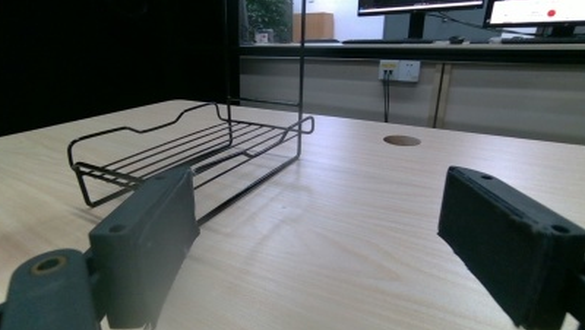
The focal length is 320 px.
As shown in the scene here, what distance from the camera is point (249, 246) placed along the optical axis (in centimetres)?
22.5

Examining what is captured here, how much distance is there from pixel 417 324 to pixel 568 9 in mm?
1644

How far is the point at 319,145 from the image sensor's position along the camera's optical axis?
427 millimetres

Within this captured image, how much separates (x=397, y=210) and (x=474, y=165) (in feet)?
0.492

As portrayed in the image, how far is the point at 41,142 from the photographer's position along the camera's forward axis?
1.497ft

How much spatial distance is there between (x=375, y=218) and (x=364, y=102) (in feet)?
4.166

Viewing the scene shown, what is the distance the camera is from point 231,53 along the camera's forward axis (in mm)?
1372

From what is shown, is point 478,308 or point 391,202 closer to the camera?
point 478,308

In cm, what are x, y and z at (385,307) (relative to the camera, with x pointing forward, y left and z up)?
(17.7, -5.2, -7.9)

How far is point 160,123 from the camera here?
21.50 inches

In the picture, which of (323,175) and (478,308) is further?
(323,175)

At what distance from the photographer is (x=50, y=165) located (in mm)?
371

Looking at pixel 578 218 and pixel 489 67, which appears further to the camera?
pixel 489 67

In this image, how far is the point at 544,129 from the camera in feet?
3.646

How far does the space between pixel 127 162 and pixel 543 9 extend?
1650 millimetres

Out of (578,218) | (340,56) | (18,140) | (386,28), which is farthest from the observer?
(386,28)

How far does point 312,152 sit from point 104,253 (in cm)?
34.7

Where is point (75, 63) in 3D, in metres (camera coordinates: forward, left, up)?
(1.097, 0.763, 0.358)

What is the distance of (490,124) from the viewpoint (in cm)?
121.2

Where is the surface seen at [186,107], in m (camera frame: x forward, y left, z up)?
(0.669, 0.224, 0.123)

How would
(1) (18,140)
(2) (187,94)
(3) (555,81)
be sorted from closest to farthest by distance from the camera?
1. (1) (18,140)
2. (3) (555,81)
3. (2) (187,94)

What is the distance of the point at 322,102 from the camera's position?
1.546 meters

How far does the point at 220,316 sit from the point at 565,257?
154 mm
